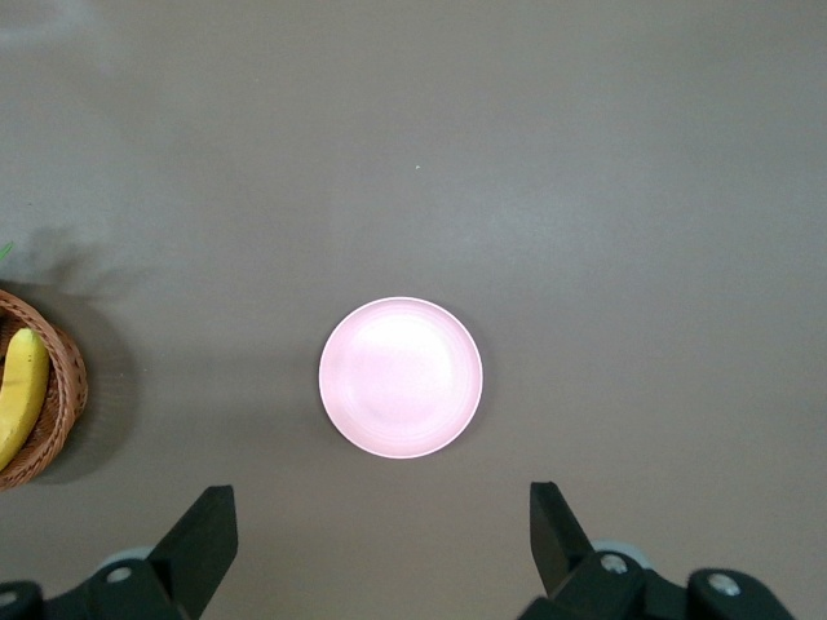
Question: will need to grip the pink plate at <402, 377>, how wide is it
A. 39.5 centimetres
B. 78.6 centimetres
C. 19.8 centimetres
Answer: C.

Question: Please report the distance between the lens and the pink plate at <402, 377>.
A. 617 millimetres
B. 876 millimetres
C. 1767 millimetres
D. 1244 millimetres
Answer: A.

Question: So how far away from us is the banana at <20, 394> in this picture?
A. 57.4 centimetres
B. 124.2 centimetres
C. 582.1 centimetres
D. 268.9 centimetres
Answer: A.

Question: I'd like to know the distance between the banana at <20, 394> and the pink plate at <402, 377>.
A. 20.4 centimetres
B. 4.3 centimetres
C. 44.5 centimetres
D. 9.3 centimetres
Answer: C.

